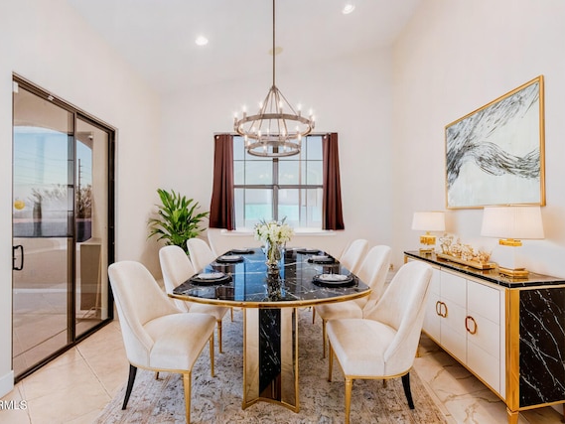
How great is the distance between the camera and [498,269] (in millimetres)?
2192

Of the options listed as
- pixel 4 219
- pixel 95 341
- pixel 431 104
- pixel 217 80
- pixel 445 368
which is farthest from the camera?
pixel 217 80

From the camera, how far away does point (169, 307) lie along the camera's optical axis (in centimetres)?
225

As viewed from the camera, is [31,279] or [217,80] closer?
[31,279]

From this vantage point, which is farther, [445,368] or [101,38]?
[101,38]

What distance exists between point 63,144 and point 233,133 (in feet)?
8.55

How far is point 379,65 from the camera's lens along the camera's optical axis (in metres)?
4.98

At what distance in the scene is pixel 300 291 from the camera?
1866 mm

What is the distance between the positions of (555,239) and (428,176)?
190cm

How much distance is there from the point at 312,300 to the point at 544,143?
6.47ft

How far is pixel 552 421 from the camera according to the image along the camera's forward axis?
189cm

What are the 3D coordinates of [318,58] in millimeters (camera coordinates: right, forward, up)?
(575, 4876, 2501)

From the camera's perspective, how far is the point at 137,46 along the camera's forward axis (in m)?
3.55

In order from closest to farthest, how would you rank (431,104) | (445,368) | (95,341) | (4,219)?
(4,219), (445,368), (95,341), (431,104)

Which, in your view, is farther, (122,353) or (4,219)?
(122,353)

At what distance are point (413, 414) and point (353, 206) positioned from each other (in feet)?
11.3

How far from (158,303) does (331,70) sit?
4481 millimetres

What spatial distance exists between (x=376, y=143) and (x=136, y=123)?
12.2 feet

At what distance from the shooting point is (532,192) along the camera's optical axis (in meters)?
2.23

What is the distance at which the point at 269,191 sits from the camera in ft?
17.0

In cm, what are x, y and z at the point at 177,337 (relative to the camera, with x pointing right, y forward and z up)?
(-65, 182, -77)

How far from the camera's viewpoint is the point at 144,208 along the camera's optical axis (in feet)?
14.4

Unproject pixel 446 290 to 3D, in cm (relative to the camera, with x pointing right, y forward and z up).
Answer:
(134, 249, -64)
